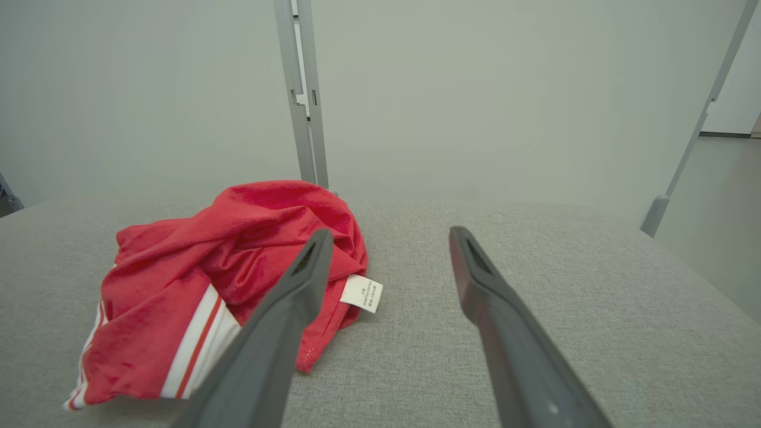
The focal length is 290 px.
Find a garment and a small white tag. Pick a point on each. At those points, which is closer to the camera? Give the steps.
Garment: pixel (199, 266), depth ≈ 22.0 cm
Small white tag: pixel (363, 290), depth ≈ 24.5 cm
Comparison: 22.0 < 24.5
Closer to the camera: garment
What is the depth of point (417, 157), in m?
0.78
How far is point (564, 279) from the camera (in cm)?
29.8
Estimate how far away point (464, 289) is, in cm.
8.7
